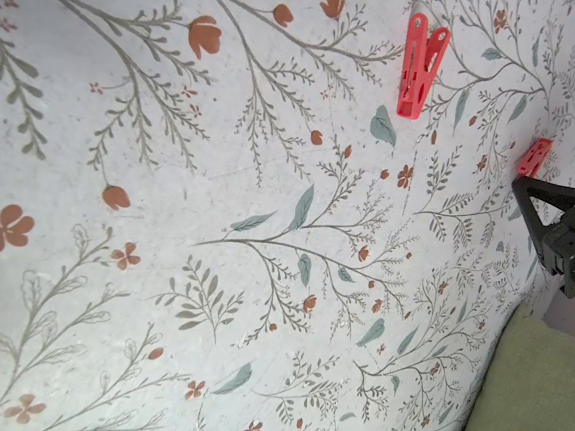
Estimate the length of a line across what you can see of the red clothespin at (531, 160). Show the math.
True span ≈ 4.8 cm
Edge pixels: (522, 176), (546, 139)
Span in pixels = √((546 - 522)² + (176 - 139)²) = 44 px
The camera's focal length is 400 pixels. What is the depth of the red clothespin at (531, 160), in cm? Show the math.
Distance from the camera = focal length · true span / span in pixels = 400 · 4.8 / 44 = 43.6 cm
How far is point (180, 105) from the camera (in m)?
0.178
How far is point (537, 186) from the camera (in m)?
0.387
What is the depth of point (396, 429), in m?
0.431
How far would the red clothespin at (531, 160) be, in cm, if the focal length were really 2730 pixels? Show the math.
Distance from the camera = focal length · true span / span in pixels = 2730 · 4.8 / 44 = 297.8 cm
